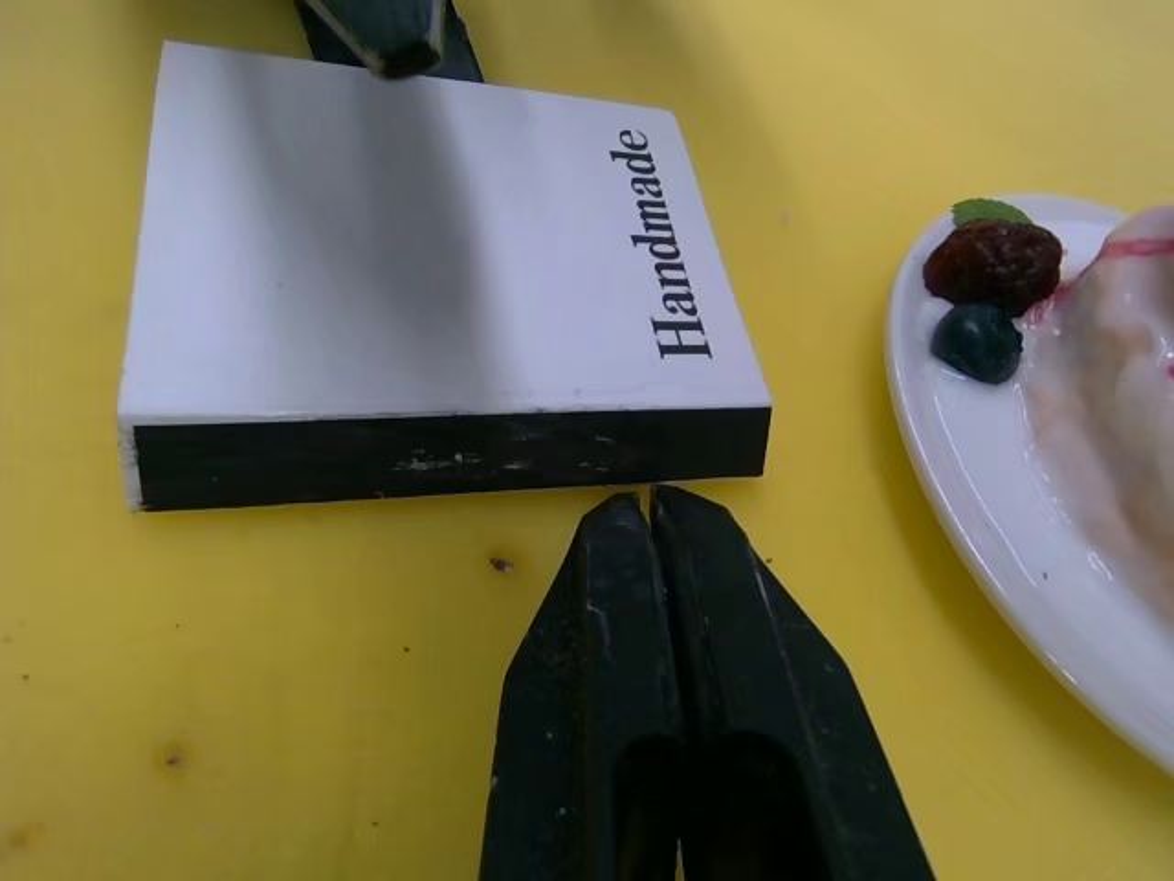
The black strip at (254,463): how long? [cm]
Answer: 8.1 centimetres
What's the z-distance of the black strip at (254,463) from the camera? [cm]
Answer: 8.4 centimetres
